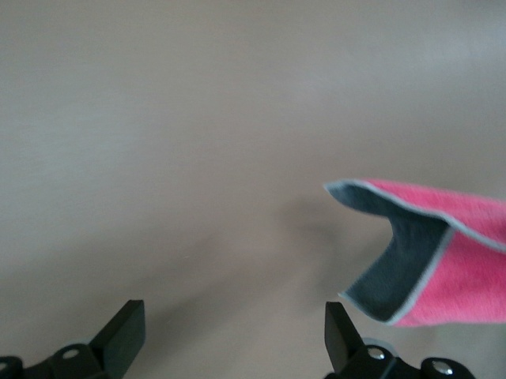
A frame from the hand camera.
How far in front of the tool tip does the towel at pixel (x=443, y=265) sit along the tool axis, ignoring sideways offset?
About 14.3 centimetres.
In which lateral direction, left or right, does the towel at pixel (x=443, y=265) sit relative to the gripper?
Right, judging by the image.
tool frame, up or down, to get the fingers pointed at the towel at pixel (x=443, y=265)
Move the gripper down.
